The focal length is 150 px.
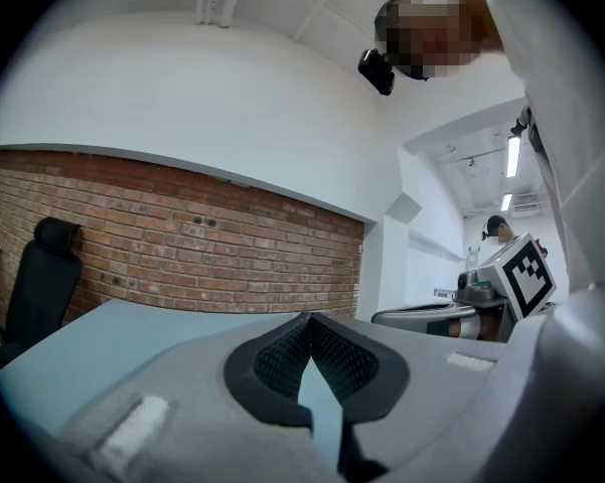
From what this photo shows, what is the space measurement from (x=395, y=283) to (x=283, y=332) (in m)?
1.257

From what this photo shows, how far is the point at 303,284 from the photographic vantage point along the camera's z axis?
90.7 cm

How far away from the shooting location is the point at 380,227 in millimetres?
1056

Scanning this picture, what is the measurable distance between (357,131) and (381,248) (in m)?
0.970

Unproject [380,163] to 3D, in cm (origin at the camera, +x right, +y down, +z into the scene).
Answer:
(63.2, -64.0, 106.8)

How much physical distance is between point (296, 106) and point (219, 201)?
0.759 meters

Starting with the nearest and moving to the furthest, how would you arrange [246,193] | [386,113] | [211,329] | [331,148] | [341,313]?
[211,329]
[246,193]
[331,148]
[341,313]
[386,113]

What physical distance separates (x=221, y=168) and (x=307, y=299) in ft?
2.786

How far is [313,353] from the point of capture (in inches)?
3.73

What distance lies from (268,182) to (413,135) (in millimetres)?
1279

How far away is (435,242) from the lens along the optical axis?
5.818ft

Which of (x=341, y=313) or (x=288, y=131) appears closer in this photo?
(x=288, y=131)

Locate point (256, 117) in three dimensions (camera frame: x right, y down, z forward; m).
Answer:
(-0.248, -0.651, 0.641)

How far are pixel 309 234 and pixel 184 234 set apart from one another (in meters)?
0.683

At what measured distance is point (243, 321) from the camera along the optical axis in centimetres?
64.4

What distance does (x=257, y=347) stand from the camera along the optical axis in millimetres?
64

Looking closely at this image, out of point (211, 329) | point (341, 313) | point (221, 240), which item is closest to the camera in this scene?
point (211, 329)

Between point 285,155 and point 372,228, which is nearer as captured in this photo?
point 285,155

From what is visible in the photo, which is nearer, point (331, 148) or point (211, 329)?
point (211, 329)

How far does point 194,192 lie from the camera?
24.83 inches

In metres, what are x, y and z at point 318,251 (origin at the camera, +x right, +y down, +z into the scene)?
(0.104, 0.062, 0.973)

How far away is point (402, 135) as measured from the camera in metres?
1.017

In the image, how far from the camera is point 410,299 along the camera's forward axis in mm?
1616
